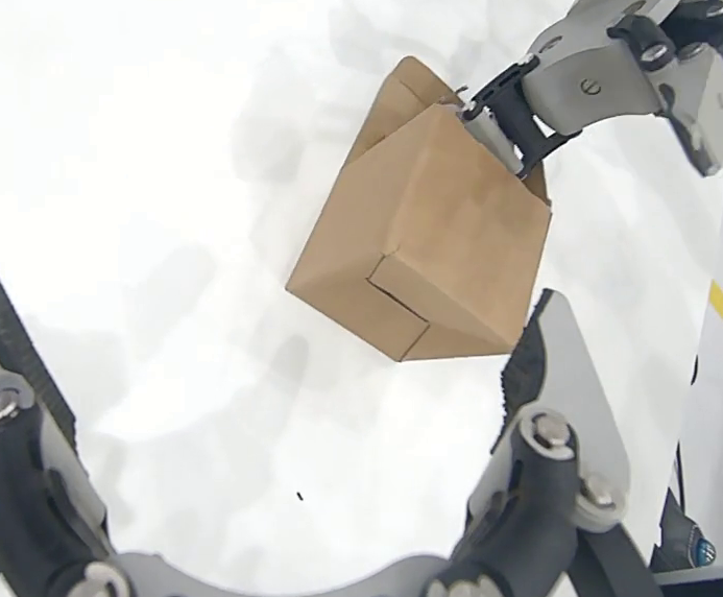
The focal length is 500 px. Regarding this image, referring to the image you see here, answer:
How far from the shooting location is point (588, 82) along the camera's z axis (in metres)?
0.226

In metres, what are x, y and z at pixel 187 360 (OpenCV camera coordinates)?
(-0.077, 0.028, 0.215)

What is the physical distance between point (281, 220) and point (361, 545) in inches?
6.61

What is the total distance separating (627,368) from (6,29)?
47.1cm

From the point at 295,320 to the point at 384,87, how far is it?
16.4 cm

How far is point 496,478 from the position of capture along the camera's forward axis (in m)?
0.090

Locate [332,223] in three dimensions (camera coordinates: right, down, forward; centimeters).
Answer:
(-1.5, -3.7, 24.9)

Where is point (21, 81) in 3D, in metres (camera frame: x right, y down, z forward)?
(-0.145, -0.093, 0.189)

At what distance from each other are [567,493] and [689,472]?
179.2 cm

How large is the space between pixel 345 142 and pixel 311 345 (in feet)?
0.400

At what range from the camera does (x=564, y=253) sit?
0.406 metres

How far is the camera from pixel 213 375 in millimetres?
222

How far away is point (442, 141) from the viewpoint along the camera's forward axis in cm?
22.0

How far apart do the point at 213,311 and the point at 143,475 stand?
76mm

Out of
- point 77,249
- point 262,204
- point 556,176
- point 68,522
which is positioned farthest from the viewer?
point 556,176

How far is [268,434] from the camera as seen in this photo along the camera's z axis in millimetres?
234

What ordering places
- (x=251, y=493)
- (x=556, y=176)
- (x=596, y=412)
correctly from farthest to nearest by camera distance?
(x=556, y=176) → (x=251, y=493) → (x=596, y=412)

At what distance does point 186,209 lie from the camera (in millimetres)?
226

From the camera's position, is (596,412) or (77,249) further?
(77,249)

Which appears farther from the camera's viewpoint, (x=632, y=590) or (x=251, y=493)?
(x=251, y=493)

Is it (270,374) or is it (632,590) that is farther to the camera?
(270,374)

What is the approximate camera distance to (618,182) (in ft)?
1.546

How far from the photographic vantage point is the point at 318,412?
253 mm
